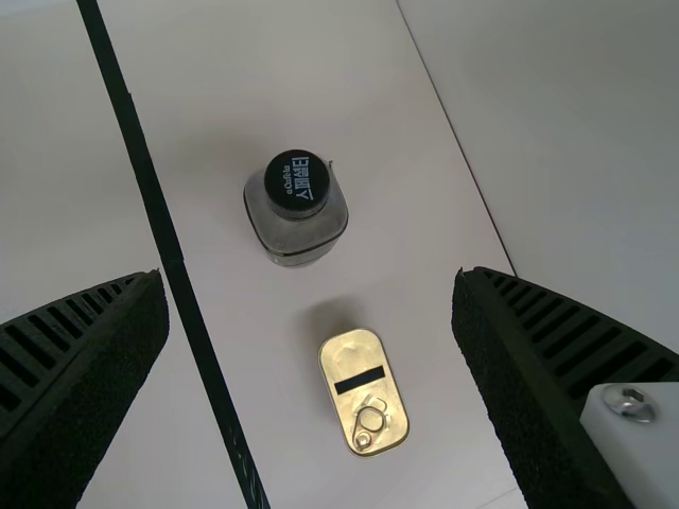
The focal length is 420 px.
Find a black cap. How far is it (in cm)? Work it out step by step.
Position in the image: (295, 177)
Edge pixels: (297, 150), (297, 218)
Size in the image = 218 - 150 = 68 px
Actual size ≈ 4.1 cm
Distance = focal length * actual size / size in the image = 420 * 4.1 / 68 = 25.3 cm
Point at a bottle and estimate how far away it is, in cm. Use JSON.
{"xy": [295, 206], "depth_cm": 24.1}
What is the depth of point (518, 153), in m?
0.37
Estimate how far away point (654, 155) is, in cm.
25.2
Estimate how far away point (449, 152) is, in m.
0.44
